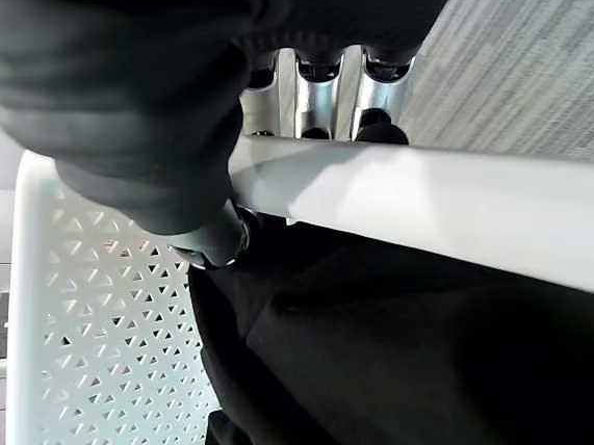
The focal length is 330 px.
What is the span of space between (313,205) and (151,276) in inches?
3.98

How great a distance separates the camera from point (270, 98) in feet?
0.368

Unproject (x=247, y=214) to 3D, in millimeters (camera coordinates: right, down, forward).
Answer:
(-18, -3, 118)

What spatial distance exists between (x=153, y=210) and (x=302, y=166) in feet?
0.152

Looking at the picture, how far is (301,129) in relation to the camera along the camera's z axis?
0.439 feet

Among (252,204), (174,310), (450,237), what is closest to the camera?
(450,237)

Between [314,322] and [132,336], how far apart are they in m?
0.115

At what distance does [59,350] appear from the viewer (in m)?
0.134

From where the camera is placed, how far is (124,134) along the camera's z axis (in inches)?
1.97

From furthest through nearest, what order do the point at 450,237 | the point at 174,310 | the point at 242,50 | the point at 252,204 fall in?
the point at 174,310, the point at 252,204, the point at 450,237, the point at 242,50

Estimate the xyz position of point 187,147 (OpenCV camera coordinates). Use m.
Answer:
(-0.019, -0.013, 0.058)

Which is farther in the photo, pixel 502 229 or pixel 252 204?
pixel 252 204

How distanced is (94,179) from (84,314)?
0.105m

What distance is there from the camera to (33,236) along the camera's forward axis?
113mm

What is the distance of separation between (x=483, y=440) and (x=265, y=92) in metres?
0.112

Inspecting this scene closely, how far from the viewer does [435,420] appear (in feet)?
0.261

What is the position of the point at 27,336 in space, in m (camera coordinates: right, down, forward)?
(-0.104, 0.044, 0.122)

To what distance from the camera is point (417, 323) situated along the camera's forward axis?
0.288 ft

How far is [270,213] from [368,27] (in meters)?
0.062

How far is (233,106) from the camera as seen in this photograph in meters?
0.063

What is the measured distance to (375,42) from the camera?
0.081 meters

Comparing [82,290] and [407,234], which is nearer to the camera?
[407,234]

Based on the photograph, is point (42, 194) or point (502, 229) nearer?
point (502, 229)
